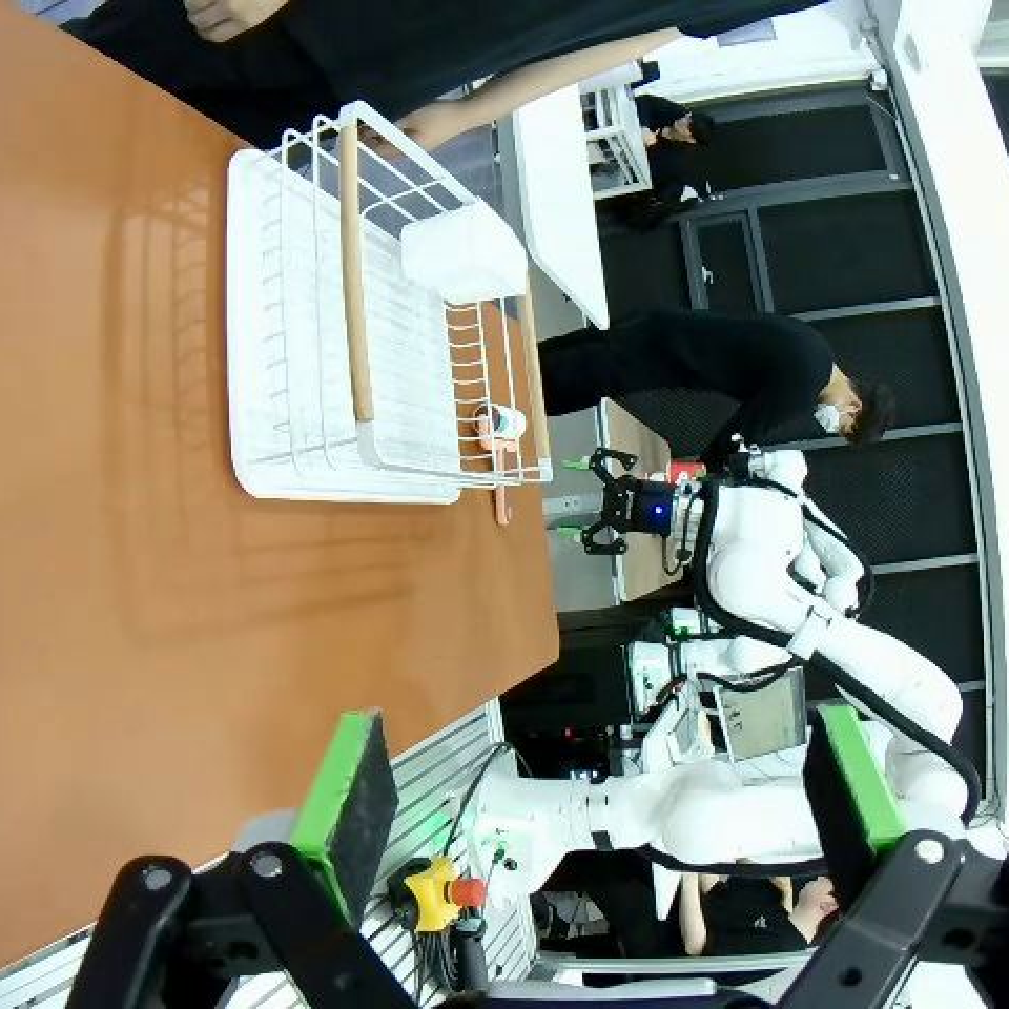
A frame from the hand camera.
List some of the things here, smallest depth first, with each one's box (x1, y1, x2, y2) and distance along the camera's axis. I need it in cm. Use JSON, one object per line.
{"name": "white wire dish rack", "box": [227, 103, 551, 504], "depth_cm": 57.2}
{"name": "white cup", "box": [477, 404, 528, 439], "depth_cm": 115.3}
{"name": "white table", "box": [500, 86, 610, 328], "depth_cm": 152.2}

